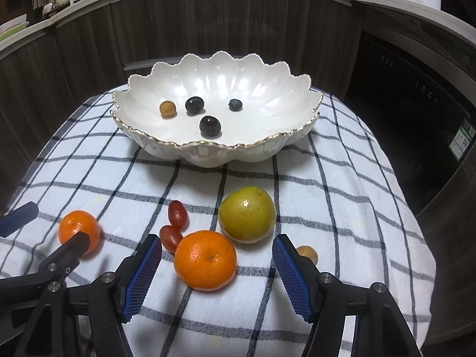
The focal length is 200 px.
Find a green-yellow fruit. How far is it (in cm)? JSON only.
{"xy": [247, 213], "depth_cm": 14.5}
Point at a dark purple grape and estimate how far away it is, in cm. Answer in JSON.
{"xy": [209, 125], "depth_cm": 24.3}
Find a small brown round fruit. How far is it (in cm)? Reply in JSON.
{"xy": [167, 107], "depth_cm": 27.6}
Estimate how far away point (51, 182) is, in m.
0.220
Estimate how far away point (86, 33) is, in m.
0.566
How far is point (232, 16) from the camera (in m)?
0.543
